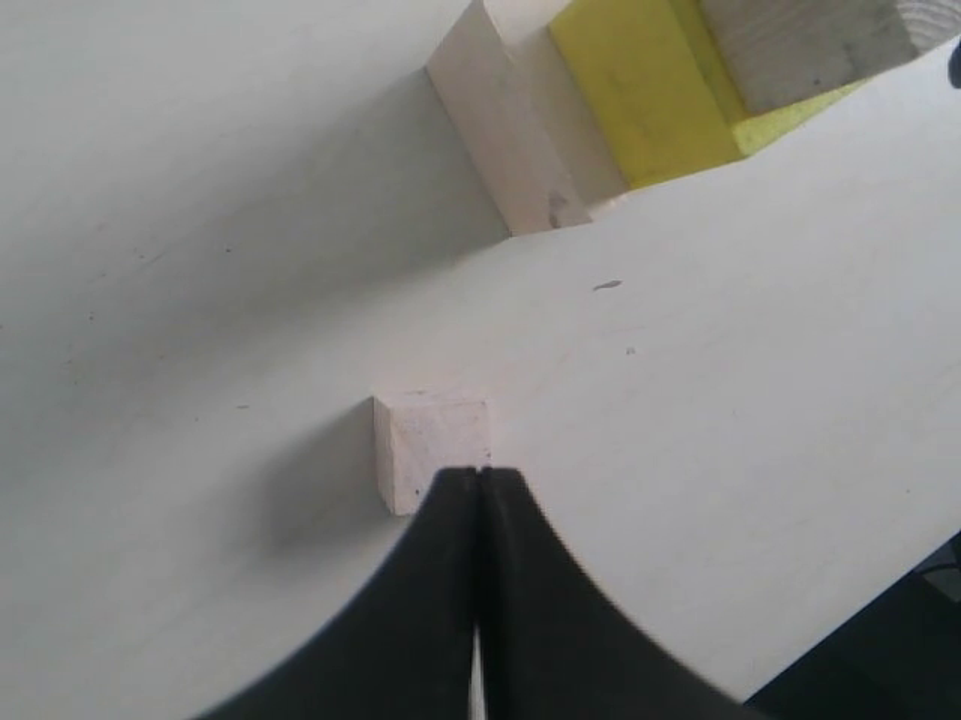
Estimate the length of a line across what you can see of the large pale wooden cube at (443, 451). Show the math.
Actual span ≈ 4.6 cm
Opposite edges: (376, 455), (490, 449)
Span in pixels = √((490 − 376)² + (455 − 449)²) = 114 px
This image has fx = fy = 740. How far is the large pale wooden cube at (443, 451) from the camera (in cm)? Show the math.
Distance = focal length × actual span ÷ span in pixels = 740 × 4.6 ÷ 114 = 29.9 cm
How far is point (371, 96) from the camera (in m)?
0.299
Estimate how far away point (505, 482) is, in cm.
11.0
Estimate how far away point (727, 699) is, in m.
0.062
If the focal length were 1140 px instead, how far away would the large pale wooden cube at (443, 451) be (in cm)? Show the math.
Distance = focal length × actual span ÷ span in pixels = 1140 × 4.6 ÷ 114 = 46.0 cm
